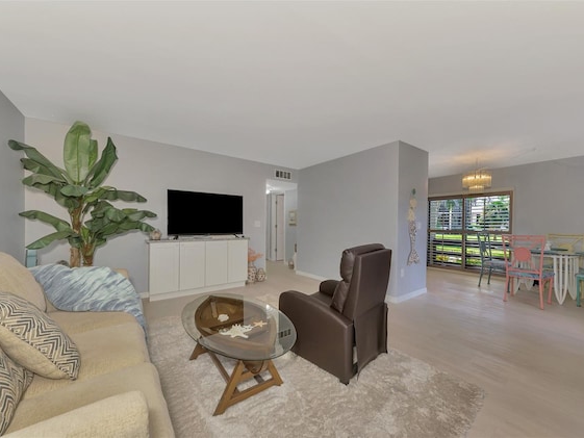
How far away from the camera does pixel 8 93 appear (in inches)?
96.7

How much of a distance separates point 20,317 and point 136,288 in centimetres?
306

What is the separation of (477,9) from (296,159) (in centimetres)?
354

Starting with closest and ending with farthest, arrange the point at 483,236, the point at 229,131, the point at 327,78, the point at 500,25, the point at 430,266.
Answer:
the point at 500,25 < the point at 327,78 < the point at 229,131 < the point at 483,236 < the point at 430,266

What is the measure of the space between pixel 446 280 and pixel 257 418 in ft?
16.4

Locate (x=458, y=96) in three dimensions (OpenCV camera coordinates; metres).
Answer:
(1.61, -1.19, 2.35)

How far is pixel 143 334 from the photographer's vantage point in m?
1.75

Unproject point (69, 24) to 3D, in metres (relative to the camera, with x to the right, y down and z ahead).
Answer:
(-1.43, -1.25, 1.59)

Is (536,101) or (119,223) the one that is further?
(119,223)

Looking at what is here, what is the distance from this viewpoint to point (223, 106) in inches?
105

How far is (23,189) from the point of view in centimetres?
303

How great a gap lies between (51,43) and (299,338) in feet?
9.46

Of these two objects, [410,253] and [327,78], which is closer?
[327,78]

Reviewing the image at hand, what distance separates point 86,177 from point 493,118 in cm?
479

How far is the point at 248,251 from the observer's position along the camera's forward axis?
181 inches

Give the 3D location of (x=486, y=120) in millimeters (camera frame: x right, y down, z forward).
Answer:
(2288, -1162, 2863)

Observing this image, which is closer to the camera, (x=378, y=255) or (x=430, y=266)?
(x=378, y=255)

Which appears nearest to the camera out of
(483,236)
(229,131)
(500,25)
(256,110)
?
(500,25)

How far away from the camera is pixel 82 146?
278 centimetres

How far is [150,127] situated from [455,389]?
13.8 feet

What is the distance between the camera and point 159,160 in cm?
391

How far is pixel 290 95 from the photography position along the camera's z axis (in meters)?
2.40

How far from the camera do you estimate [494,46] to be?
1.69 metres
